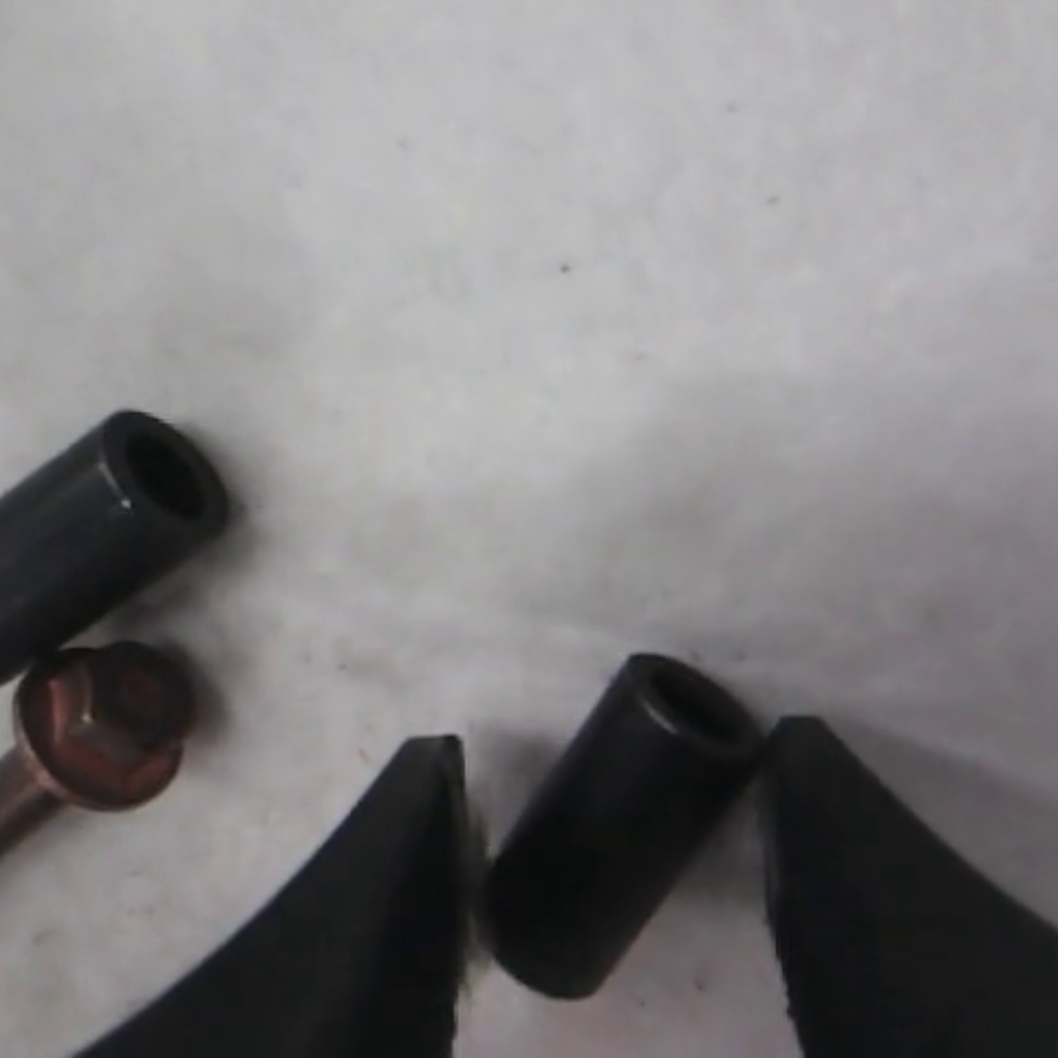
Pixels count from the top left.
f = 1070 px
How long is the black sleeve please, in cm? 3.7 cm
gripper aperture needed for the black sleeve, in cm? 1.7 cm
